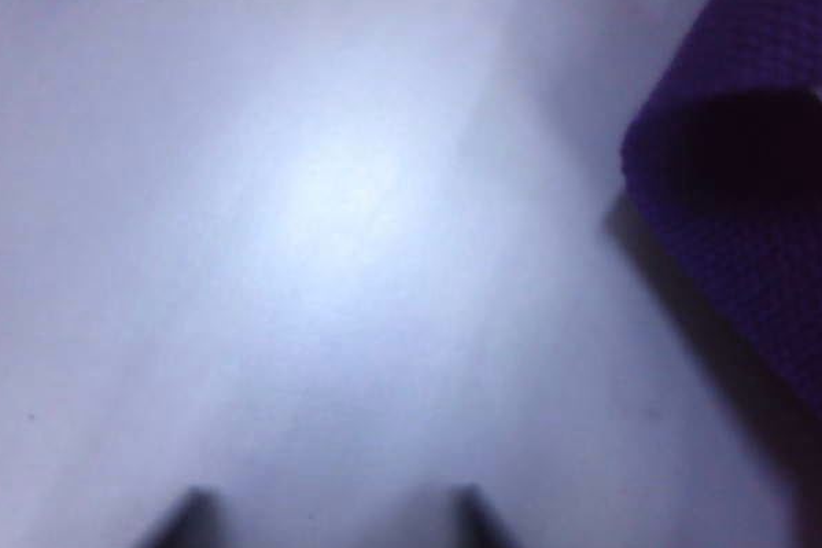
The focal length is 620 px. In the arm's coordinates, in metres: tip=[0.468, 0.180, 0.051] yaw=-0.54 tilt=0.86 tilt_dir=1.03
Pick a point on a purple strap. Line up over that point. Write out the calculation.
Purple strap: pixel (749, 173)
Going straight down, the gripper lands at: (342, 491)
Error right in the image: about 0.061 m
Error up in the image: about 0.047 m
Image right, in the arm's axes = (cos(yaw), sin(yaw)) = (cos(-0.54), sin(-0.54)) = (0.858, -0.514)
Image up, in the arm's axes = (-sin(yaw), cos(yaw)) = (0.514, 0.858)
Move = error right * image right + error up * image up = 0.061 * (0.858, -0.514) + 0.047 * (0.514, 0.858) = (0.076, 0.009) m
Goal = tip + move = (0.468, 0.180) + (0.076, 0.009) = (0.544, 0.189) m
Distance to move = sqrt(0.076^2 + 0.009^2) = 0.077 m
Lined up before moving (within 0.02 m)? 0.077 >= 0.02, so no
